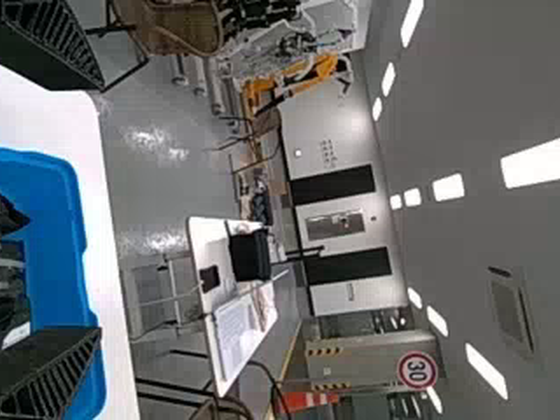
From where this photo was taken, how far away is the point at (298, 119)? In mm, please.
The camera is 8718 mm from the point at (298, 119).
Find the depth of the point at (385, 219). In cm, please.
Estimated at 884.7 cm.
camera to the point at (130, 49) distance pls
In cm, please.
260.9 cm from the camera.
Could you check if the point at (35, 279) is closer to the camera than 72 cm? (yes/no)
yes
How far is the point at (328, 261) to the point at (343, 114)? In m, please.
That's roughly 3.402 m.
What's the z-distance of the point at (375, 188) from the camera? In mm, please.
Roughly 8767 mm.
